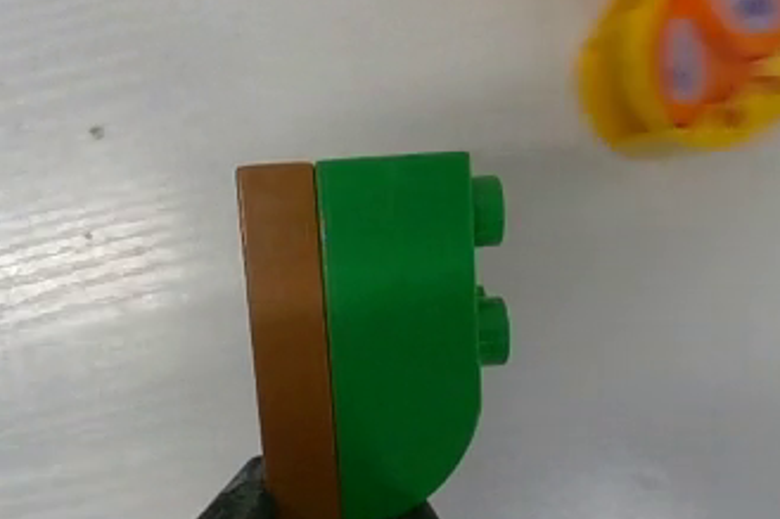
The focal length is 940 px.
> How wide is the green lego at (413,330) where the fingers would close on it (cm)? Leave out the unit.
2.4
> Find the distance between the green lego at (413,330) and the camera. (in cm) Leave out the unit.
11.7
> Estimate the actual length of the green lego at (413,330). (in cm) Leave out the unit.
4.3
